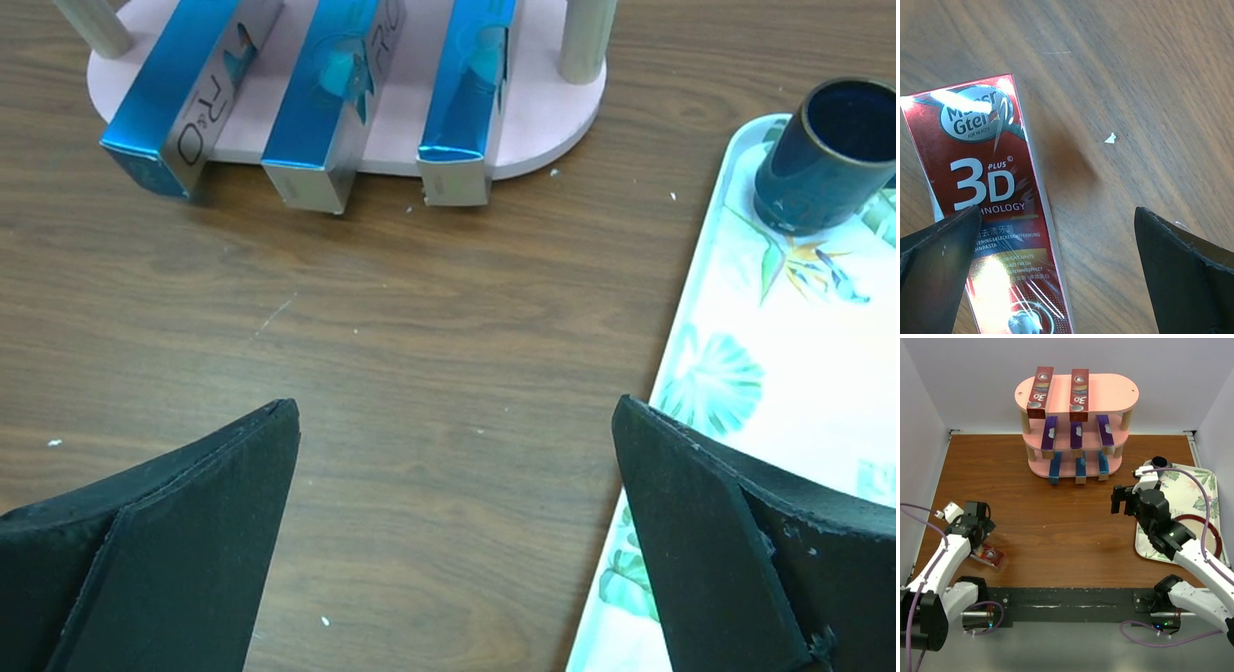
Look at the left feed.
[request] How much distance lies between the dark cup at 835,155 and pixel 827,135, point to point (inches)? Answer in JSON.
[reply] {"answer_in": 2.3}
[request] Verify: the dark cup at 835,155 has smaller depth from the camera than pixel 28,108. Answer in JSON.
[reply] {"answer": true}
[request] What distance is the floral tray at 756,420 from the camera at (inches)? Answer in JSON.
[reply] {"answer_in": 12.8}
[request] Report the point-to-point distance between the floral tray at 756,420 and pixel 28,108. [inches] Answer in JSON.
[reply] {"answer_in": 23.6}
